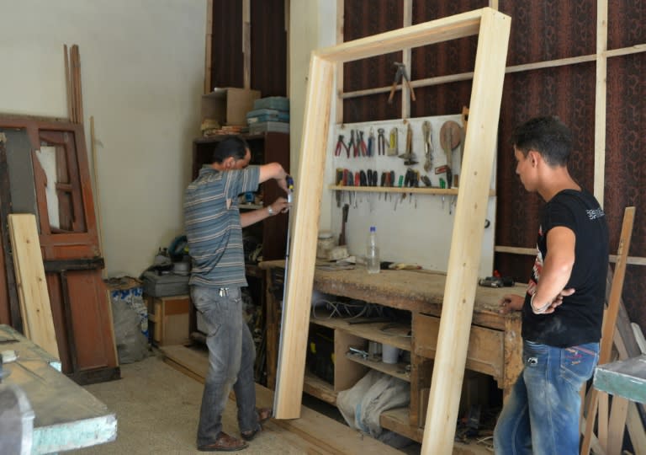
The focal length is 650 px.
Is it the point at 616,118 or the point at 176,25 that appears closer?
the point at 616,118

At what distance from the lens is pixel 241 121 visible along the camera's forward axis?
559 cm

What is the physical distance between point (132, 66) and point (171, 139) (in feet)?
2.44

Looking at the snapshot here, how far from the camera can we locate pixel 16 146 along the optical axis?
4902 millimetres

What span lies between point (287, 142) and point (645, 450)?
10.6ft

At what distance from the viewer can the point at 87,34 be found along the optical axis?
5656mm

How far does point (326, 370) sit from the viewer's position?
14.0ft

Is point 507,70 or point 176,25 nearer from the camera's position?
point 507,70

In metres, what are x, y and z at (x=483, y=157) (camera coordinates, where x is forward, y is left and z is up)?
(2.96, -0.73, 0.32)

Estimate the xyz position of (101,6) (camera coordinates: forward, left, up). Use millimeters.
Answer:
(5715, 1954, 1946)

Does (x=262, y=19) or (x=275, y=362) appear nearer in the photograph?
(x=275, y=362)

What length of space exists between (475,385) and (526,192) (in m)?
1.13

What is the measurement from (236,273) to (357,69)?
1.97m

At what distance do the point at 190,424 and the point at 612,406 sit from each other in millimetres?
2456

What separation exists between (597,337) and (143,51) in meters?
4.97

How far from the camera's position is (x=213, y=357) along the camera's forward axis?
360cm

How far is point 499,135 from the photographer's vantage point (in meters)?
3.85

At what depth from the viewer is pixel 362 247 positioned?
4.70 metres

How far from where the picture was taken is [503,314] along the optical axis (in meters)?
3.02

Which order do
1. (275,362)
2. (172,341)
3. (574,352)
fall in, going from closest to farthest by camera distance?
(574,352), (275,362), (172,341)

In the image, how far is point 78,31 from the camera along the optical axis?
5.60 meters

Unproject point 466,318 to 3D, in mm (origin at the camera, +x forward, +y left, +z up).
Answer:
(3010, -666, -424)

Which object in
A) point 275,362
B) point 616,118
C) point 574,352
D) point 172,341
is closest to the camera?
point 574,352
